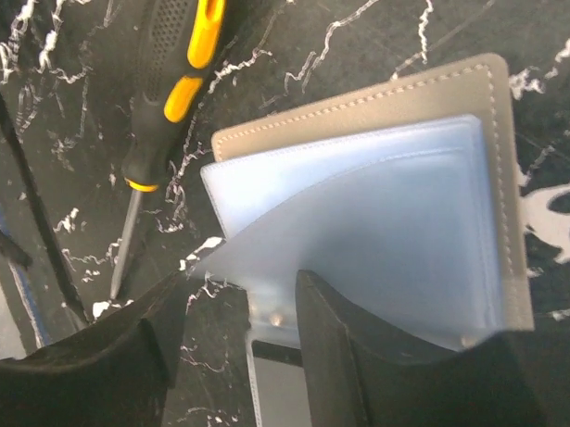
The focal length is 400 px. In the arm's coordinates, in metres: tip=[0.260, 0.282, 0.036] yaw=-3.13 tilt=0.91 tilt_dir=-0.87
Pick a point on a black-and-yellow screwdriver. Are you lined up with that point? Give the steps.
Black-and-yellow screwdriver: pixel (181, 23)
Spot straight below the gripper: (274, 264)
Offset right in the image ≈ -0.023 m
Offset up in the image ≈ 0.089 m
Image right, in the arm's axes = (cos(yaw), sin(yaw)) = (cos(-3.13), sin(-3.13)) = (-1.000, -0.012)
Image up, in the arm's axes = (-sin(yaw), cos(yaw)) = (0.012, -1.000)
Move = offset right · image right + offset up · image up = -0.023 · (-1.000, -0.012) + 0.089 · (0.012, -1.000) = (0.024, -0.089) m
Target = tip + move = (0.260, 0.282) + (0.024, -0.089) = (0.284, 0.193) m
Length of the move = √(0.024² + (-0.089)²) = 0.092 m
Lined up (within 0.02 m)? 0.092 ≥ 0.02, so no
